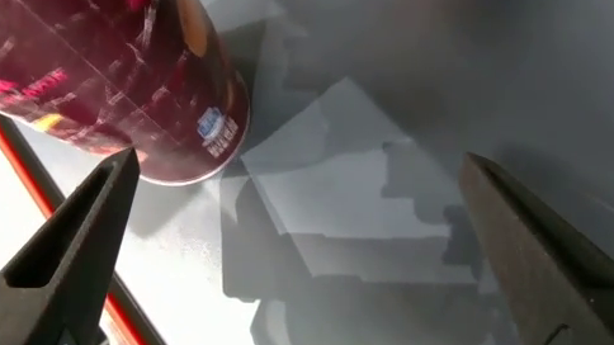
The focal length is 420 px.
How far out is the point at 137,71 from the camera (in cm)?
9.8

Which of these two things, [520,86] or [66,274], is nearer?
[66,274]

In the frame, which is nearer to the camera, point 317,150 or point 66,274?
point 66,274

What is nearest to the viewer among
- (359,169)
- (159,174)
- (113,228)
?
(113,228)

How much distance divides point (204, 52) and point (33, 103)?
5.3cm

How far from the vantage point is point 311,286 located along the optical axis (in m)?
0.19

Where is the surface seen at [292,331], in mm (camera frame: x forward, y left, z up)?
(185, 7, -71)

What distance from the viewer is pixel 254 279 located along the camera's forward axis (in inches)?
7.50

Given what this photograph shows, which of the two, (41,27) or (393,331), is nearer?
(41,27)

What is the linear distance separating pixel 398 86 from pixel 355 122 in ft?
0.09

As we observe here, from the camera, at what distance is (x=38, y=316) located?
0.07 meters

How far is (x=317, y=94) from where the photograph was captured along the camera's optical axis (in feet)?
0.68

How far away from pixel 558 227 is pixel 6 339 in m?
0.11

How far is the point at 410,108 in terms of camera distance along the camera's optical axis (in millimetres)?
205

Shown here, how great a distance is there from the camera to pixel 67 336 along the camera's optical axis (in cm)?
7.4

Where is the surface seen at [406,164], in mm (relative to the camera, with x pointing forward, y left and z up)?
(197, -45, 4)

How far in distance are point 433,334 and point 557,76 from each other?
131 millimetres

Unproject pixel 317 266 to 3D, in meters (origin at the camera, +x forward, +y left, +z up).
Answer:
(0.191, -0.004, -0.043)

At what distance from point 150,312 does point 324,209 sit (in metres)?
0.09

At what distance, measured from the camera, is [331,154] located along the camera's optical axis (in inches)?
7.90

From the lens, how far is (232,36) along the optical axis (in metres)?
0.21

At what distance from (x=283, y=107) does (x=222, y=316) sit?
10.4cm

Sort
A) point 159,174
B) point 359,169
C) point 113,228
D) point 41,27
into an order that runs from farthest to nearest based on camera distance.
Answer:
point 359,169 → point 159,174 → point 113,228 → point 41,27
